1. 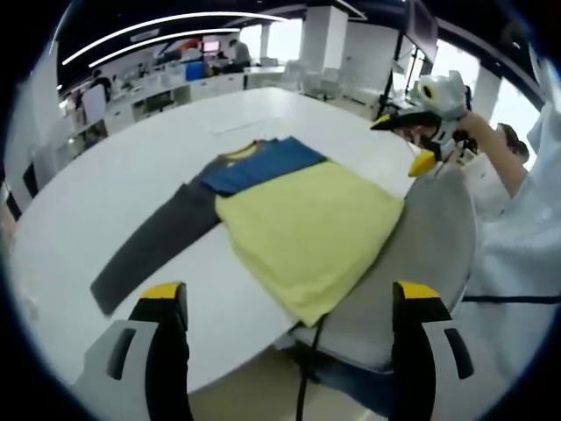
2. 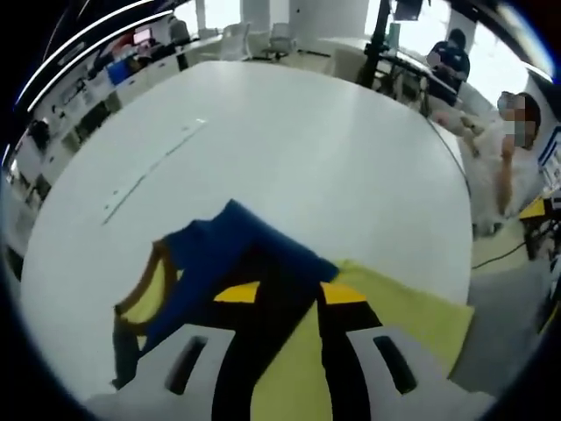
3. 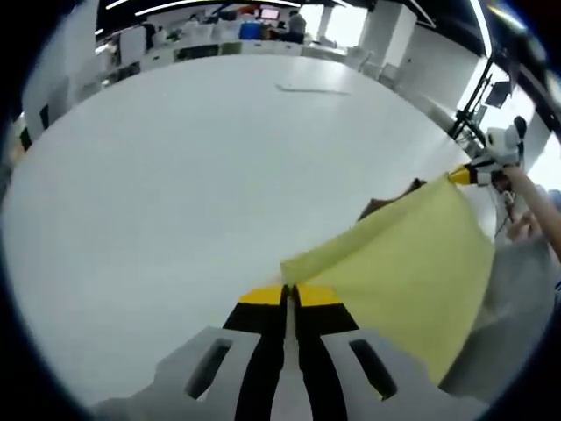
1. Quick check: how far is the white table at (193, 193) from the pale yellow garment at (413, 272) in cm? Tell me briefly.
Straight line: 23.7 cm.
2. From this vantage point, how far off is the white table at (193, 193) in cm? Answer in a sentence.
It's 16.9 cm away.
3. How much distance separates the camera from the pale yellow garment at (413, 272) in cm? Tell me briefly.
Somewhere near 14.9 cm.
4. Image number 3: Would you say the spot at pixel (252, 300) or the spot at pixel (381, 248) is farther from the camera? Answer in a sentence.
The spot at pixel (381, 248) is the more distant one.
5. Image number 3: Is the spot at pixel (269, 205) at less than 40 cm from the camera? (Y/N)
Y.
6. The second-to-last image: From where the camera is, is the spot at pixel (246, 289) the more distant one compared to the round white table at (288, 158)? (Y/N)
N.
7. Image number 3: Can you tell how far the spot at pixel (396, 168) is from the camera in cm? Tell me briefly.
Depth: 25.8 cm.
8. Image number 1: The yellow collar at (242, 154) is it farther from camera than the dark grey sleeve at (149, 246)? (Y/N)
Y.
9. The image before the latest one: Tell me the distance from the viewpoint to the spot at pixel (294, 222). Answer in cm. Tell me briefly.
Estimated at 22.1 cm.
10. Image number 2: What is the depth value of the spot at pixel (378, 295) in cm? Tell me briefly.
Maybe 17.3 cm.
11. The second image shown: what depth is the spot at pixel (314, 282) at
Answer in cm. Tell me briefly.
17.9 cm, roughly.
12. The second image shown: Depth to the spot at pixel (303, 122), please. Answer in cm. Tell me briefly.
33.4 cm from the camera.
